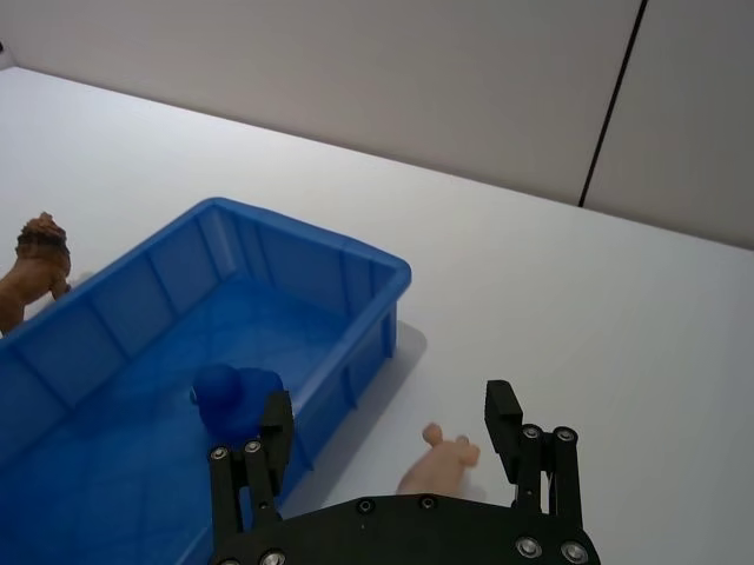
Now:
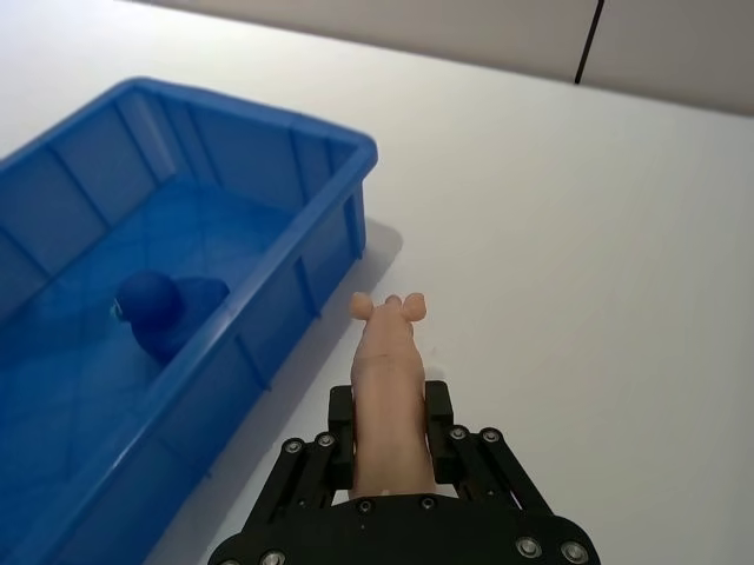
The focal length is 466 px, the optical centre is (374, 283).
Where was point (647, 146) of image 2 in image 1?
[642, 266]
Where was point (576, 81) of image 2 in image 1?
[580, 204]
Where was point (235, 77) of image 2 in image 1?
[286, 184]
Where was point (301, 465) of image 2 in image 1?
on the gripper
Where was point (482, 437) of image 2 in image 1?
on the gripper
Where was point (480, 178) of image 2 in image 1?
[495, 288]
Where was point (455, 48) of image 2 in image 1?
[476, 169]
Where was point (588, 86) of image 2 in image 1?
[590, 209]
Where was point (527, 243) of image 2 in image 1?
[534, 350]
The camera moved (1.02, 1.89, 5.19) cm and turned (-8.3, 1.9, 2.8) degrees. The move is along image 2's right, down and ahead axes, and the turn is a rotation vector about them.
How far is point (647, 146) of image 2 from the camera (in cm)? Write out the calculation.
Same point in image 1: (642, 266)
Lens distortion: small
Without the rotation = (642, 266) rotated by (8.3, -1.9, -2.8) degrees = (624, 186)
Parallax in y = 186 − 146 = 40 px
Pixels from centre = 186 − 283 = -97 px
Depth = (focal length × move down − pixels from centre × move ahead) / parallax = (466 × 1.89 − (-97) × 5.19) / 40 = (880.74 − (-503.43)) / 40 = 1384.17 / 40 = 34.6 cm
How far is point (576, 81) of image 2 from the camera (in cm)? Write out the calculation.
Same point in image 1: (580, 204)
Lens distortion: small
Without the rotation = (580, 204) rotated by (8.3, -1.9, -2.8) degrees = (563, 124)
Parallax in y = 124 − 81 = 43 px
Pixels from centre = 124 − 283 = -159 px
Depth = (focal length × move down − pixels from centre × move ahead) / parallax = (466 × 1.89 − (-159) × 5.19) / 43 = (880.74 − (-825.21)) / 43 = 1705.95 / 43 = 39.7 cm
